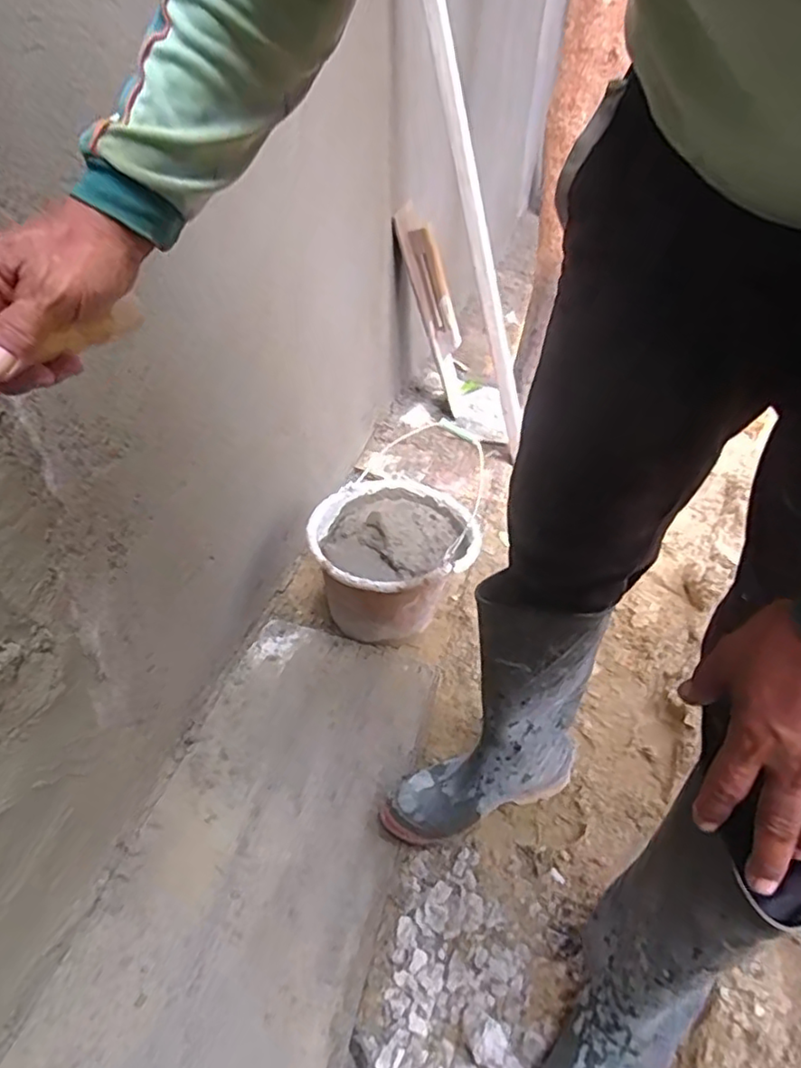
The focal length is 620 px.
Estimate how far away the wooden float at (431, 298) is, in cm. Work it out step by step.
Endpoints: (412, 228), (452, 354)
True span ≈ 33.2 cm
Span in the image = √((452 − 412)² + (354 − 228)²) = 132 px
Depth = focal length × true span / span in the image = 620 × 33.2 / 132 = 155.9 cm
